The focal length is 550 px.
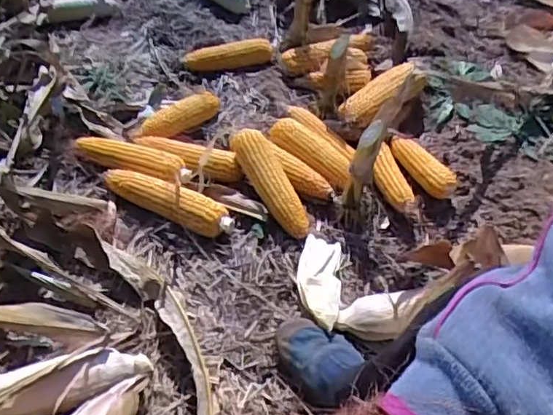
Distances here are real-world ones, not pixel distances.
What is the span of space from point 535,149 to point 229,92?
639 millimetres

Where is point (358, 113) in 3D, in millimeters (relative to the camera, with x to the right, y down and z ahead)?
(159, -184, 1079)

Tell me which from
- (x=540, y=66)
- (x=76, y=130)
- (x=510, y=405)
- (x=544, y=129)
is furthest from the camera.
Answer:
(x=540, y=66)

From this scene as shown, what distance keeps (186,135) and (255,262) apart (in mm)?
319

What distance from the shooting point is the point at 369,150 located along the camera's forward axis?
34.77 inches

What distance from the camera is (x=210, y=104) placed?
1100mm

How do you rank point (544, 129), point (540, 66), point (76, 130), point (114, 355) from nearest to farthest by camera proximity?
1. point (114, 355)
2. point (76, 130)
3. point (544, 129)
4. point (540, 66)

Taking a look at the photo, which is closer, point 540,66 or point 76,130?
point 76,130

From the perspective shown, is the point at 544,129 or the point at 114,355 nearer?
the point at 114,355

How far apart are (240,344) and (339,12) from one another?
0.95 m

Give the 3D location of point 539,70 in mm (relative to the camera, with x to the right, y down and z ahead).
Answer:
(623, -326, 1321)

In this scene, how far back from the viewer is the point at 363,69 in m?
1.21

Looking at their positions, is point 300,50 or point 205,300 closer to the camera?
point 205,300

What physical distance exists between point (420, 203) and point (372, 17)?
0.63 meters

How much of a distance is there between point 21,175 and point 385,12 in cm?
92.1

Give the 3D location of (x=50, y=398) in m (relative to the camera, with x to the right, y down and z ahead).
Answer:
(-0.277, 0.234, 0.682)

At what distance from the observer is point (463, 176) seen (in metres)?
1.02

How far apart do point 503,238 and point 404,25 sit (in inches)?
23.06

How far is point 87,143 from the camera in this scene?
1013mm

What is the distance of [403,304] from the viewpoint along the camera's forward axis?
2.605ft

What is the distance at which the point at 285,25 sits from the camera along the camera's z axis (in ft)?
4.60

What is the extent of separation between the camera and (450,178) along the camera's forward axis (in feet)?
3.28

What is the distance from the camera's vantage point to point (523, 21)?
57.49 inches
